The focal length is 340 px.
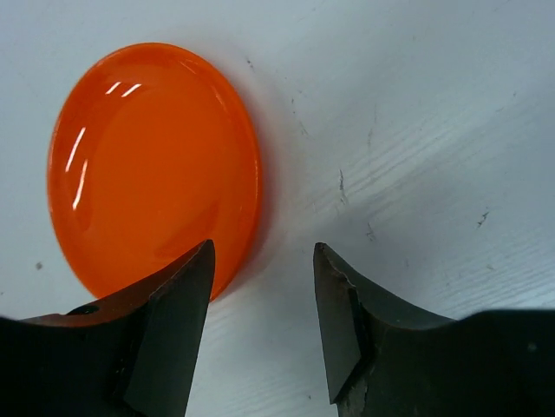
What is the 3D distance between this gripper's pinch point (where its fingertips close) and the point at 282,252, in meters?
0.026

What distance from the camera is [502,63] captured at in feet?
0.438

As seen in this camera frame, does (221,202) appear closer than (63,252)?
Yes

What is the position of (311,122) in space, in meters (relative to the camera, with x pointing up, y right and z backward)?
(0.045, 0.017, -0.165)

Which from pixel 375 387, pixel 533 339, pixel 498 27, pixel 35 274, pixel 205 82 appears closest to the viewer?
pixel 533 339

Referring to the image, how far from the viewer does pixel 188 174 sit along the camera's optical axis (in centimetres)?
18.6

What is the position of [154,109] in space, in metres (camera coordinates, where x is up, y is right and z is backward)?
(0.059, -0.070, -0.193)

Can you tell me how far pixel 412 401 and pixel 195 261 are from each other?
0.083 meters

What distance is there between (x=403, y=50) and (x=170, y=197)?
139mm

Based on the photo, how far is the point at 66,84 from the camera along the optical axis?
23.2 centimetres

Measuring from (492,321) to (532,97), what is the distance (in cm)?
13.6

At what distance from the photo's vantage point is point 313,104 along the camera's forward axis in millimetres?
164

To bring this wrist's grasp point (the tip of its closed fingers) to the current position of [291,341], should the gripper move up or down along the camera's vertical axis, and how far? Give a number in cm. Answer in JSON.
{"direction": "down", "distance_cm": 4.9}

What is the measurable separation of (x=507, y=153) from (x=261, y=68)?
4.70 inches

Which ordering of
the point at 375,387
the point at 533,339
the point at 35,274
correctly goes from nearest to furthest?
the point at 533,339 < the point at 375,387 < the point at 35,274

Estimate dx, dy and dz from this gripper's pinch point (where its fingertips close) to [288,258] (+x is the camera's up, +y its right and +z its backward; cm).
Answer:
(-0.6, 1.2, -2.3)

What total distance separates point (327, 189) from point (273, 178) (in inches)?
1.13

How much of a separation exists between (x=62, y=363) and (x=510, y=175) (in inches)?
6.10

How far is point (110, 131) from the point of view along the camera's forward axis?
20.6cm

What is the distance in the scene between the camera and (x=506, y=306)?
0.136 metres

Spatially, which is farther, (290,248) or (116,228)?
(116,228)

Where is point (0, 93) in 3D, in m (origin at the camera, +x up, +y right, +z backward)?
(0.094, -0.217, -0.263)

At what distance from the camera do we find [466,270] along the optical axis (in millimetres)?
141

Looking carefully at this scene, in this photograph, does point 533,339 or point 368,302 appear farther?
point 368,302

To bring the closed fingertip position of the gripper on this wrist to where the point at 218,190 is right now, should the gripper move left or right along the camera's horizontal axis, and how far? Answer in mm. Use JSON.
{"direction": "left", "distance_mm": 24}

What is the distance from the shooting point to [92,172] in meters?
0.214

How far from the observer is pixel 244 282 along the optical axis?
0.601 ft
